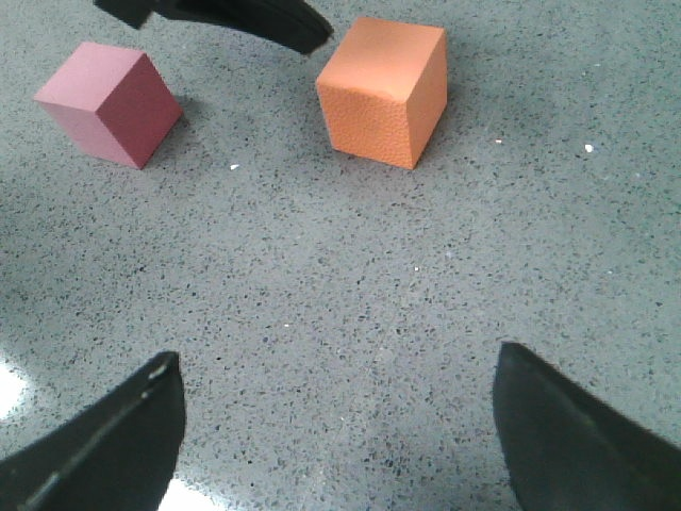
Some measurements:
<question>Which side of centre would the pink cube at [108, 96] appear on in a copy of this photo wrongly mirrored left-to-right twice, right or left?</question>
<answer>left</answer>
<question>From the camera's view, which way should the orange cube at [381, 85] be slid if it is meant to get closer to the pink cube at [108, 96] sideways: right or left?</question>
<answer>left</answer>
